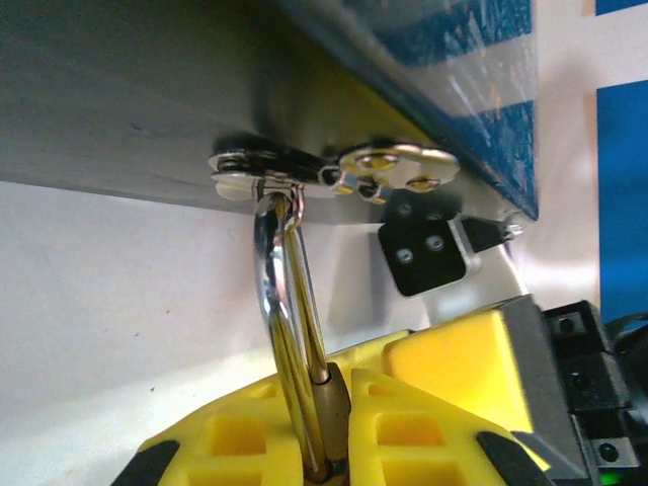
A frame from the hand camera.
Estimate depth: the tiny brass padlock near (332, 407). 3.0in
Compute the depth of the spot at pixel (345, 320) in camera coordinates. 7.7in
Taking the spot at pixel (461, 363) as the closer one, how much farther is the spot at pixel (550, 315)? 2.2in
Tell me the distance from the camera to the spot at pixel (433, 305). 7.9in
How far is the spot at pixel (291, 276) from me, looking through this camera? 2.6in
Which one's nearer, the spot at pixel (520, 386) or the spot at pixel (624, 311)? the spot at pixel (520, 386)
